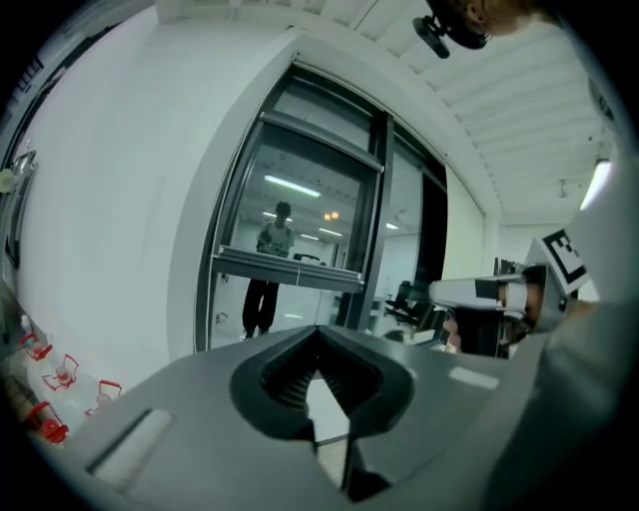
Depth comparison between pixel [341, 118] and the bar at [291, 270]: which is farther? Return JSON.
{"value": "pixel [341, 118]"}
